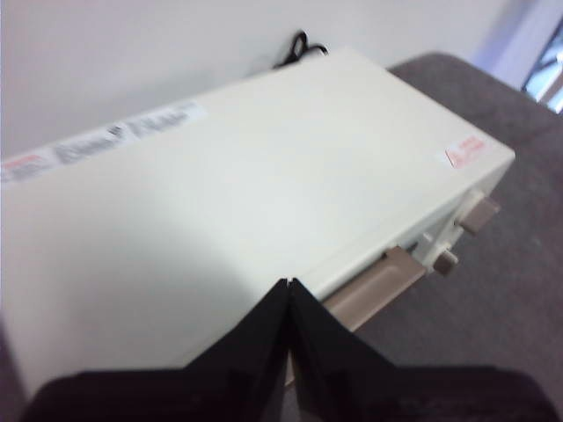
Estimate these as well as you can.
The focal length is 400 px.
Weighing the handle at <374, 294> against the spot at <243, 382> for camera distance, the nearer is the spot at <243, 382>.
The spot at <106, 93> is at a depth of 18.9 in.
Between the spot at <259, 191> and the spot at <109, 349>, the nearer to the camera turns out to be the spot at <109, 349>.
The z-distance from the camera to the spot at <65, 112> is 18.3 in.
In camera coordinates, the spot at <240, 133> has a depth of 12.3 in.
A straight line from the handle at <374, 294> to the spot at <240, 133> would be 6.3 in long.
The depth at the spot at <305, 29> is 24.0 in.
